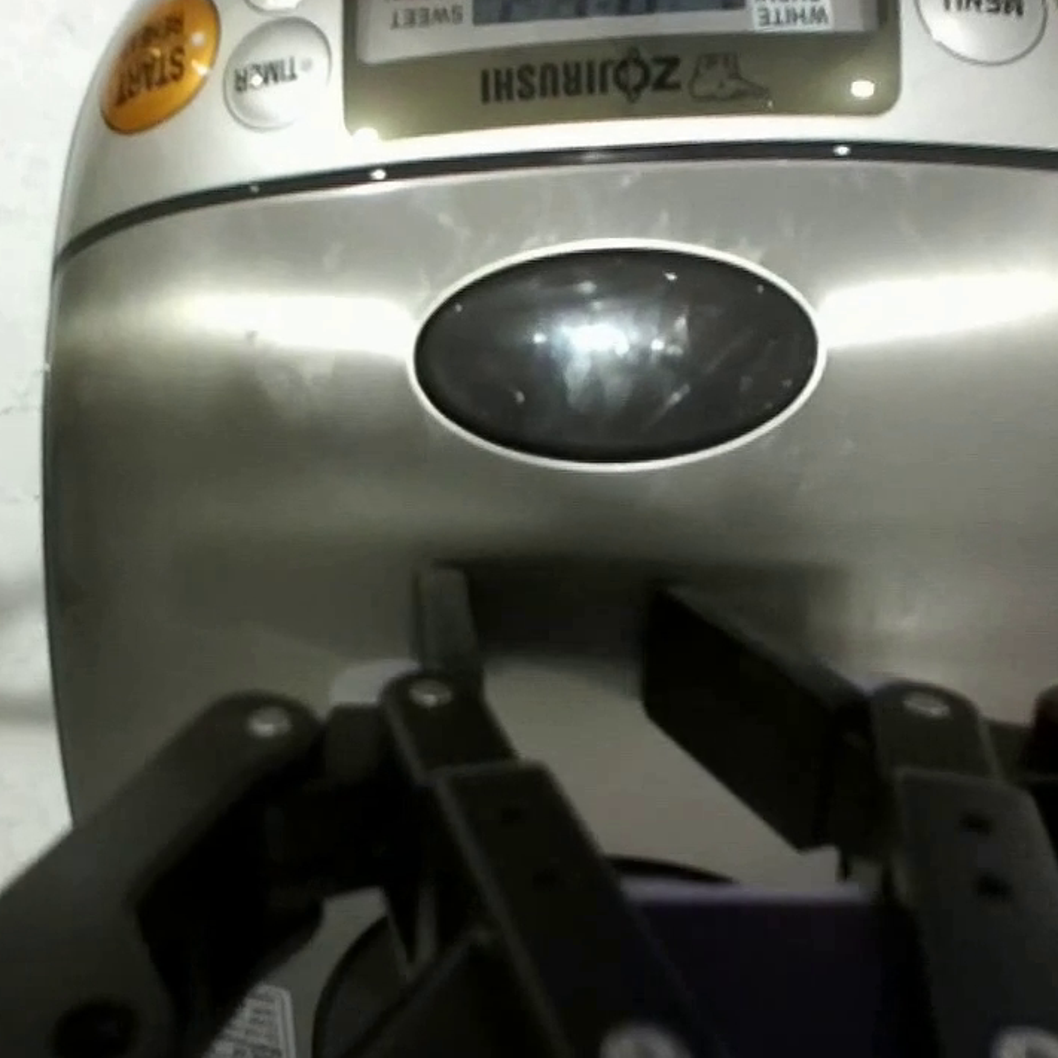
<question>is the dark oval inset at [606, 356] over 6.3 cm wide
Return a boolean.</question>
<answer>False</answer>
